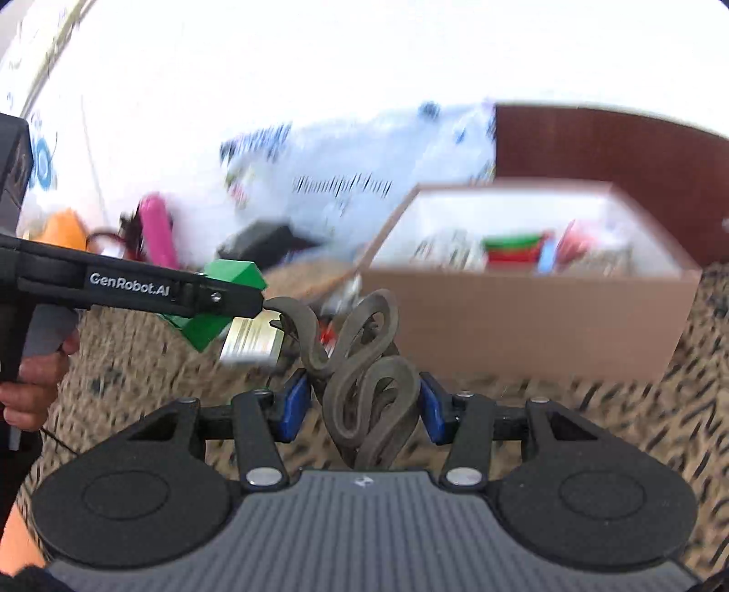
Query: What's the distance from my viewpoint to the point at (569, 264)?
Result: 322 millimeters.
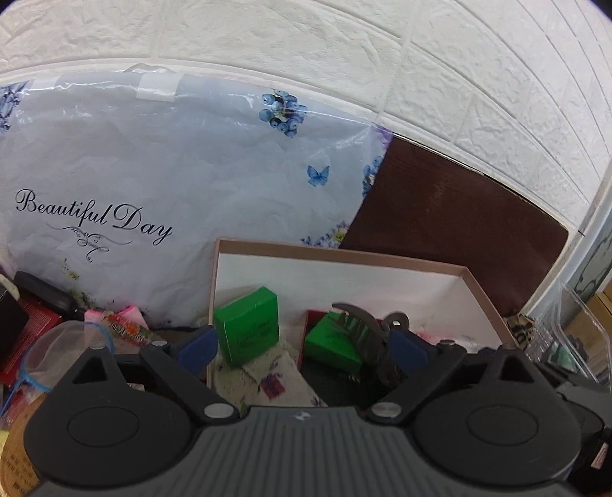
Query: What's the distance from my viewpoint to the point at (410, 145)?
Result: 220 millimeters.
